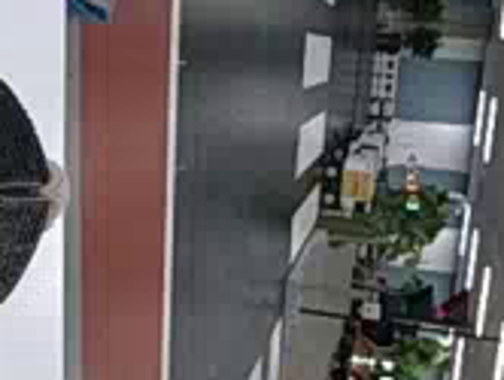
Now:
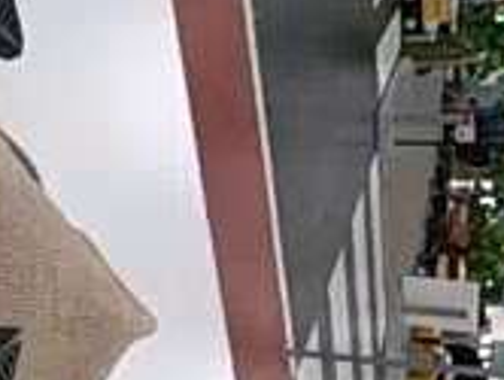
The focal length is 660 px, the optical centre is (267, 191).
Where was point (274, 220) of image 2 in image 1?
[165, 372]
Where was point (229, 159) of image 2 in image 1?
[127, 303]
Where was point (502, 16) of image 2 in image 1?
[413, 205]
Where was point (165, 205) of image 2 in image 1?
[19, 331]
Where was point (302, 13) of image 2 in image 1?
[223, 174]
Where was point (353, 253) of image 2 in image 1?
out of view
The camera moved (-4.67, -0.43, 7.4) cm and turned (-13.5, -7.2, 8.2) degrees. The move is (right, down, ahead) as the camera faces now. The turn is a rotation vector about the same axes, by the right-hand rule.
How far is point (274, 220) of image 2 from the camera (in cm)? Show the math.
Same point in image 1: (165, 372)
Lens distortion: small
Corrected for the turn = (165, 372) rotated by (13.5, 7.2, -8.2) degrees = (266, 218)
Disparity in x = 266 − 274 = -8 px, too small to triangulate
Depth ≈ 357.8 cm
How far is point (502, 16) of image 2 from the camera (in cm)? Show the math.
Same point in image 1: (413, 205)
Lens distortion: small
Corrected for the turn = (413, 205) rotated by (13.5, 7.2, -8.2) degrees = (497, 16)
Disparity in x = 497 − 502 = -5 px, too small to triangulate
Depth ≈ 862.6 cm
